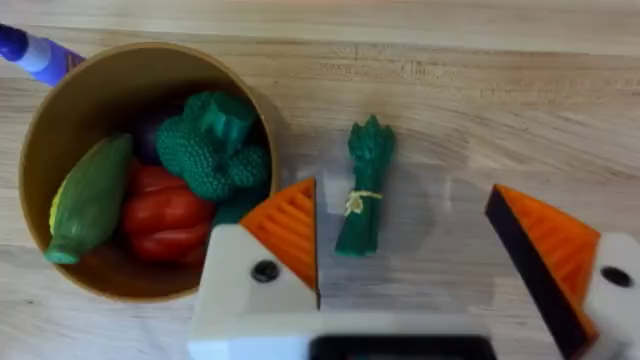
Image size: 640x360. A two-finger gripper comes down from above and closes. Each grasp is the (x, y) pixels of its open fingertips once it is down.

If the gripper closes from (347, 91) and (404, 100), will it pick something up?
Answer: No

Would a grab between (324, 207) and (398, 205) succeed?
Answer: Yes

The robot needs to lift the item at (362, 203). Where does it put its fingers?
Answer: [[335, 183], [394, 190]]

